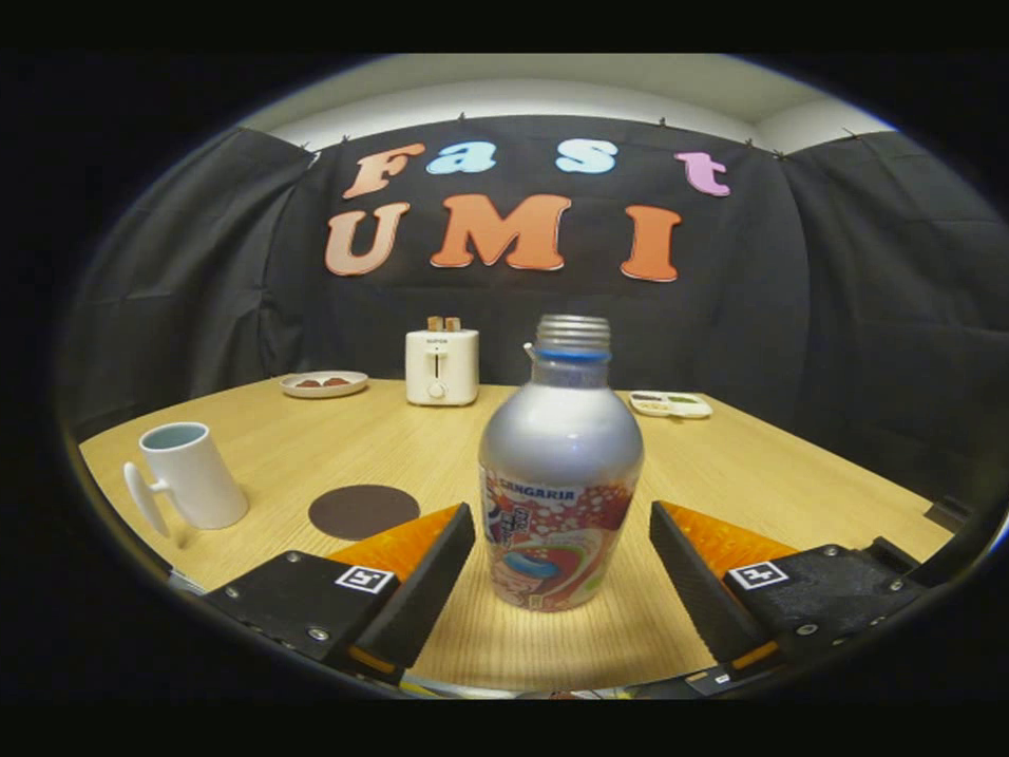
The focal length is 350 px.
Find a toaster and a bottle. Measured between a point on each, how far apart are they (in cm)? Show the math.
Toaster: at (440, 346), depth ≈ 59.0 cm
Bottle: at (563, 443), depth ≈ 13.0 cm
Difference across the image ≈ 23.2 cm
Depth difference = 59.0 - 13.0 = 46.0 cm
Straight-line distance = sqrt(difference across the image^2 + depth difference^2) = sqrt(23.2^2 + 46.0^2) = 51.5 cm
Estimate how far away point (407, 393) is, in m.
0.625
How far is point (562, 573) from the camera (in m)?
0.151
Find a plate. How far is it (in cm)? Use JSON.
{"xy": [356, 385], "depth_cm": 64.6}
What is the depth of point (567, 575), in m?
0.152
